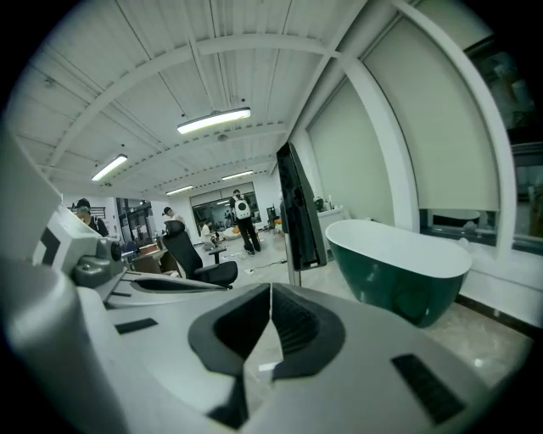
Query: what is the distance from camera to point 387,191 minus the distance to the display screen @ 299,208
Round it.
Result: 1.0 m.
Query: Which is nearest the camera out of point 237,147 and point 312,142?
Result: Point 312,142.
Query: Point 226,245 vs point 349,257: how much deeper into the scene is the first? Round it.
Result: 3.7 m.
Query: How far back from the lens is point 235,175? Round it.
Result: 4.4 m.
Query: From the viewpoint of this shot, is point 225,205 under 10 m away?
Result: Yep.
